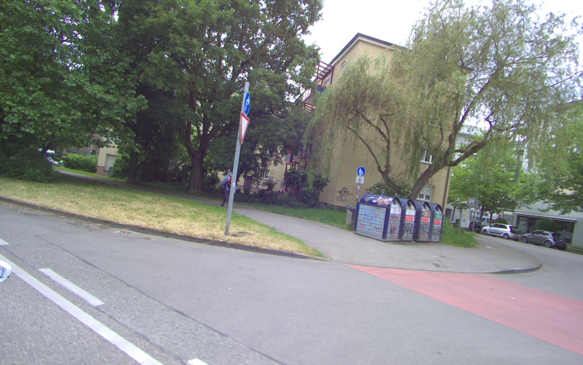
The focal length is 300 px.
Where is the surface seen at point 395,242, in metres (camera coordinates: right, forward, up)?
(3.89, 11.40, -1.90)

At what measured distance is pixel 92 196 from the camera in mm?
11784

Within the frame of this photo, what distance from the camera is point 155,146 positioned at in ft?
87.9

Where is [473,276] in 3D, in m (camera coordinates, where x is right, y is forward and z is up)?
(4.95, 8.20, -2.26)

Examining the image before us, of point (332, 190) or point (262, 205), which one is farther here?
point (332, 190)

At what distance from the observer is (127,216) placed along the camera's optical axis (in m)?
8.59

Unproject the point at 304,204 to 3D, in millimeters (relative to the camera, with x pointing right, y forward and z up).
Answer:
(864, 21685, -963)

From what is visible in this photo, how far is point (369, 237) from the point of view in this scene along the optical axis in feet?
38.7

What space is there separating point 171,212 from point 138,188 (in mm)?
11740

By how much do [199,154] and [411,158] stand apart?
48.4 ft

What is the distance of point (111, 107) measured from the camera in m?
15.1

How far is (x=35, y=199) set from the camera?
929 centimetres

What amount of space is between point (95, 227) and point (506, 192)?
140 ft

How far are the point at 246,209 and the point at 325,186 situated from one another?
10.1 metres

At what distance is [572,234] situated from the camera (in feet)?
111

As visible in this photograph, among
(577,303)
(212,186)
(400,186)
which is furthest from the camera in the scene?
(212,186)

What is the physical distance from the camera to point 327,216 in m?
16.2

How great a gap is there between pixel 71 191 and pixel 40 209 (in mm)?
4654

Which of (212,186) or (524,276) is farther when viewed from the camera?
(212,186)

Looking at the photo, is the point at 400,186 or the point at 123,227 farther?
the point at 400,186

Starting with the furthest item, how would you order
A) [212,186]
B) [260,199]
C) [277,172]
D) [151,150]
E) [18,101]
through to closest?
[277,172] → [212,186] → [151,150] → [260,199] → [18,101]

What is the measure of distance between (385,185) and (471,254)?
8.65m

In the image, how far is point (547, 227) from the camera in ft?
100
